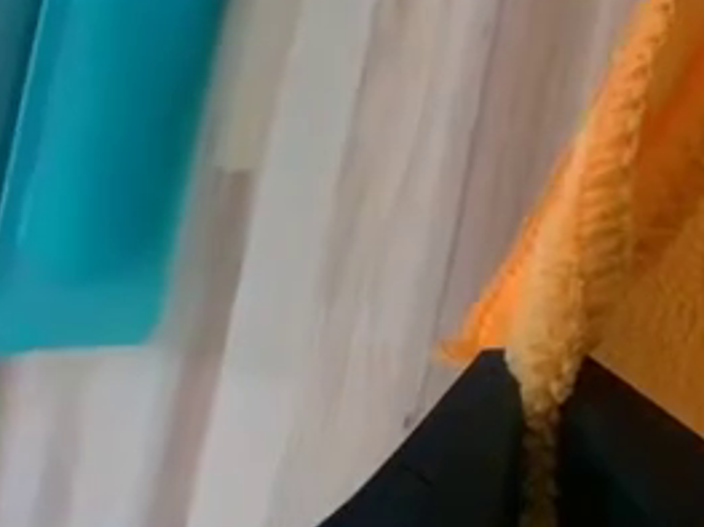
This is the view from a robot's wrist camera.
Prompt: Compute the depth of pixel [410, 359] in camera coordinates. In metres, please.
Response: Maybe 0.233 metres.

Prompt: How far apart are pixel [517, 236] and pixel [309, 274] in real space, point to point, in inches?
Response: approx 3.3 inches

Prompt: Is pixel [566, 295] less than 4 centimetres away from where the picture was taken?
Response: no

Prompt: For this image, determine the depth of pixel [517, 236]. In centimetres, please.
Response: About 21.0 centimetres.

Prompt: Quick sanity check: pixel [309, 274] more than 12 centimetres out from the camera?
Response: yes

